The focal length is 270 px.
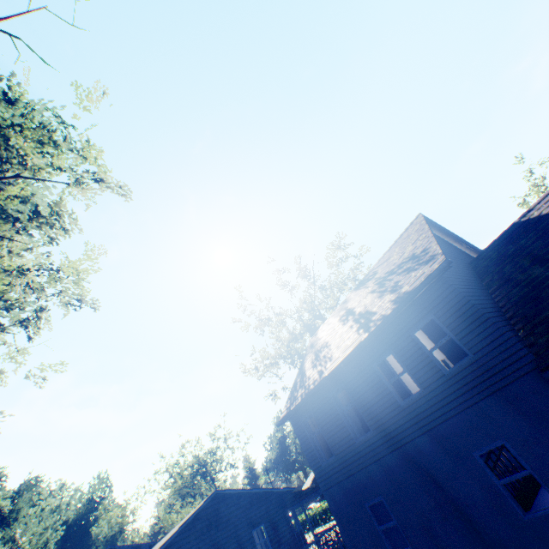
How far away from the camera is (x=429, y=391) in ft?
29.3

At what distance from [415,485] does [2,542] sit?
2470 inches

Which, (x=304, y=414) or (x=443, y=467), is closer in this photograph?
(x=443, y=467)

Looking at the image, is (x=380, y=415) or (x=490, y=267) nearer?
(x=380, y=415)

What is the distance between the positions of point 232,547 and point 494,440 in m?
19.7

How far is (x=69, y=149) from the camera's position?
11.4m

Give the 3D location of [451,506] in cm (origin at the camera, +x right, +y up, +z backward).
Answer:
(535, -701, -829)

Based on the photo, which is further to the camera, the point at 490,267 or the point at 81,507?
the point at 81,507

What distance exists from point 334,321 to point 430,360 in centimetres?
808

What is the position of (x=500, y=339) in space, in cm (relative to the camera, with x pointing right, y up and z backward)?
(623, -179, -757)

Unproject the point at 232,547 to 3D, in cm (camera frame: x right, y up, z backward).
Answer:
(-280, -1838, -1847)

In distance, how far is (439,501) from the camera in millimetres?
8547

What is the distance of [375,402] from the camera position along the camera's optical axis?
1040 centimetres

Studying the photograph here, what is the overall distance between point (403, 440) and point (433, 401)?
193cm

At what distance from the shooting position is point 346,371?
1146cm

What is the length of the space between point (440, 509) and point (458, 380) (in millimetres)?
4100

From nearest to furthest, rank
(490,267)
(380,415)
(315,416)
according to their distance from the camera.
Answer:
(380,415), (490,267), (315,416)

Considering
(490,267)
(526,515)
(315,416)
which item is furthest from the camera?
(315,416)

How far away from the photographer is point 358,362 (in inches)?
436

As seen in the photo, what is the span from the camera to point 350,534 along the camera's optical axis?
1096 cm

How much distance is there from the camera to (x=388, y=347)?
1010 centimetres

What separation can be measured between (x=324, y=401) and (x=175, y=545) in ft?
49.3

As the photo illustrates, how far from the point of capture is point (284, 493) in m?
21.9
